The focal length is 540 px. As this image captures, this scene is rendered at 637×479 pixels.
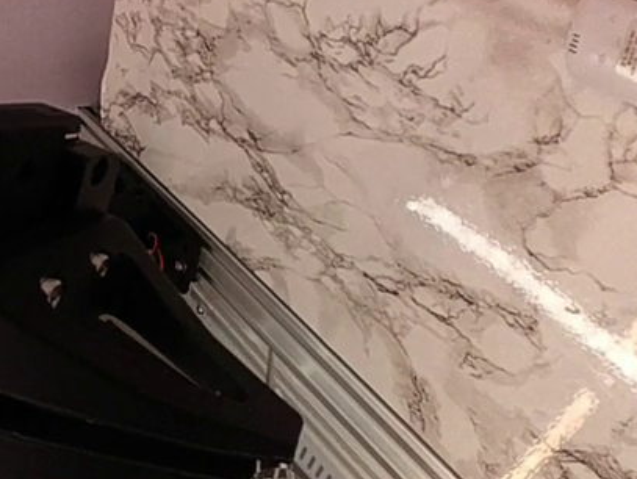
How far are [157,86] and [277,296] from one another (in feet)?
0.814

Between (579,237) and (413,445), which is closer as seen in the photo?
(579,237)

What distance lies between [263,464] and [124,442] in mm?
31

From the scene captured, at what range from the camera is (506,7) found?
25.6 centimetres

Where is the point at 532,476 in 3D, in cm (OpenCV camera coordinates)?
(13.4, 13.7, 28.7)

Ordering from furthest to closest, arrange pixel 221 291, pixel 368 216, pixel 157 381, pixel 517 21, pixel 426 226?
pixel 221 291
pixel 368 216
pixel 426 226
pixel 517 21
pixel 157 381

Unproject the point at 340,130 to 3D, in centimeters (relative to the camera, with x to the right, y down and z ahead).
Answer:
(1.5, -7.2, 35.4)

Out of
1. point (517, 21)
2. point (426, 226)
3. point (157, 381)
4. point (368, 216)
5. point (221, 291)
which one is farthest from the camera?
point (221, 291)

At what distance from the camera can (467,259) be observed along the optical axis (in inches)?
11.98

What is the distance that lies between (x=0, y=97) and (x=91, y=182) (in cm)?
56.2

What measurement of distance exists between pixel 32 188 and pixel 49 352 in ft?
0.146

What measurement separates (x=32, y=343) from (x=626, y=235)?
251 millimetres

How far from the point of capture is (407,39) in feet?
0.994

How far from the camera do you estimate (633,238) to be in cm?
23.3

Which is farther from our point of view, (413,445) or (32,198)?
(413,445)

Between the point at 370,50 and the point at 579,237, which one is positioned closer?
the point at 579,237

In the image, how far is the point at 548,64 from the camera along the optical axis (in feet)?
0.811

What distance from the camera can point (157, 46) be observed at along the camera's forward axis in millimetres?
497

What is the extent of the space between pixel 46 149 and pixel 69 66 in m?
0.580

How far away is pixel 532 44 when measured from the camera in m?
0.251

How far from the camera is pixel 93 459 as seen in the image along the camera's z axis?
0.333 feet

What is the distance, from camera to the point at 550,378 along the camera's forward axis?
0.902 feet

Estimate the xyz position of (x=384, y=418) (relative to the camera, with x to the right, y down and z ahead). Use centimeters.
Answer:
(4.9, 12.6, 37.0)
